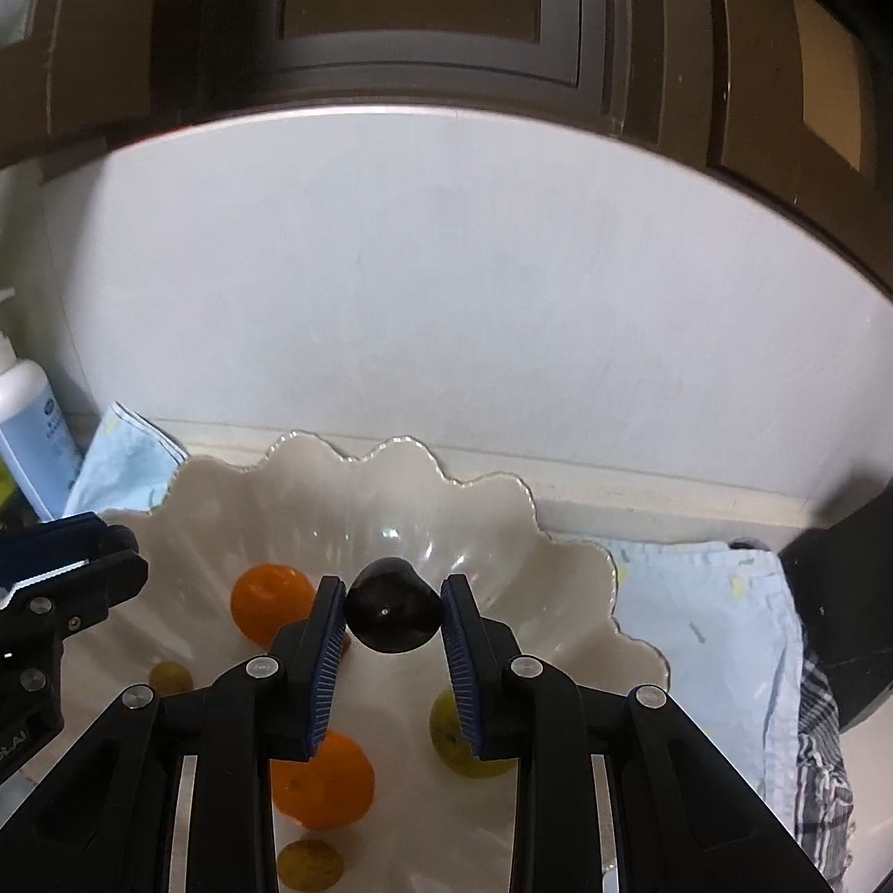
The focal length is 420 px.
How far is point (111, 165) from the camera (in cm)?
14.5
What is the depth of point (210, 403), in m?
0.253
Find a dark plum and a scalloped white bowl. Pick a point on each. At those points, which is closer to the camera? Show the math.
Dark plum: pixel (392, 613), depth ≈ 10.9 cm
Scalloped white bowl: pixel (566, 550), depth ≈ 19.3 cm
Depths: 10.9 < 19.3
Answer: dark plum
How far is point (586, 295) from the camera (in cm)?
17.7
